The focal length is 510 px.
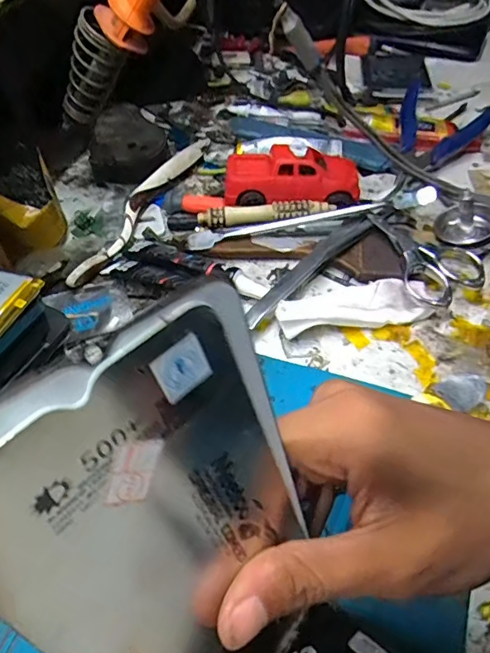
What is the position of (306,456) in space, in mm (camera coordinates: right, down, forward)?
(18, 39, 151)

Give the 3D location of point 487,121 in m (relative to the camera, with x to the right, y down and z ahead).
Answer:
(0.197, -0.167, 0.414)

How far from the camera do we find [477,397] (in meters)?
0.263

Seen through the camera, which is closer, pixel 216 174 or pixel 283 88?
pixel 216 174

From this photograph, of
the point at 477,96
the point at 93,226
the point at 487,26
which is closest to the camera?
the point at 93,226

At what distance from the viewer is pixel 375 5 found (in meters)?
0.596

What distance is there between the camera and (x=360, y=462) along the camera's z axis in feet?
0.489

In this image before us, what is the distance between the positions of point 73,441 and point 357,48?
56.9 cm

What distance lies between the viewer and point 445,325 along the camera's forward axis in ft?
0.978

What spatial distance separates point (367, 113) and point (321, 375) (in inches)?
11.01

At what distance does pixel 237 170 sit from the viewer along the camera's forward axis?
35.9 cm

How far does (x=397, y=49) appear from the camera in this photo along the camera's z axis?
0.531m

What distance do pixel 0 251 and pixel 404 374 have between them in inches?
10.00

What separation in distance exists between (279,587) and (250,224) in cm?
24.6

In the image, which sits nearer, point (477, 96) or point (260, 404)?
point (260, 404)

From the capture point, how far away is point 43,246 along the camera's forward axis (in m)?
0.342

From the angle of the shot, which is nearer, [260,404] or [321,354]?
[260,404]

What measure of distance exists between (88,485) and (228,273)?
22.2 centimetres

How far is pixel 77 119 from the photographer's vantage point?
0.356 m

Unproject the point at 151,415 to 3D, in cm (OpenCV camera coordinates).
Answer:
(-2.1, 1.9, 11.1)

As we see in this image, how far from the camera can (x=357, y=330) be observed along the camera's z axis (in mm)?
296

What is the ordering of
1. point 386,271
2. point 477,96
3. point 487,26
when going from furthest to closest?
point 487,26 > point 477,96 > point 386,271

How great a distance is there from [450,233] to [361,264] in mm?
71
